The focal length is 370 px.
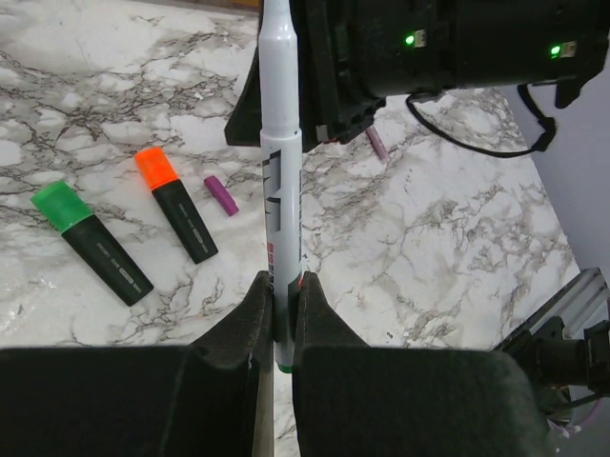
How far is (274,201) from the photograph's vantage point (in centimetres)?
9.5

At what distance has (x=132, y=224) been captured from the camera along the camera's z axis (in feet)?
1.02

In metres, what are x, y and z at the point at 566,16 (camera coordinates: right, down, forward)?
(0.100, -0.084, 0.143)

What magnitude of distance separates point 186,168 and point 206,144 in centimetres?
3.6

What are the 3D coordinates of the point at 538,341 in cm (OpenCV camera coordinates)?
(35.1, 16.5, 56.3)

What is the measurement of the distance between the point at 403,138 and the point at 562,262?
16.67 inches

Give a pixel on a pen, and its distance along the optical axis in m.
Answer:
(282,170), 0.090 m

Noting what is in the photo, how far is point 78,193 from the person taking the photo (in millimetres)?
295

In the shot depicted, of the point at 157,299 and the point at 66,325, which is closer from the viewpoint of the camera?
the point at 66,325

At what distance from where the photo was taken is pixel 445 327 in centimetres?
47.9

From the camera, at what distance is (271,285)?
12.8 centimetres

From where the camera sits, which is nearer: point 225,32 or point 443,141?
point 225,32

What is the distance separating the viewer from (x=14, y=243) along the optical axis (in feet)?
0.87

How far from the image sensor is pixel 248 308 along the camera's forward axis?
0.10m

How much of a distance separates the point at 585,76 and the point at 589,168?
0.69 m

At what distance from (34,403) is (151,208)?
314mm

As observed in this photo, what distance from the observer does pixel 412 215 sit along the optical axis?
50.0 centimetres
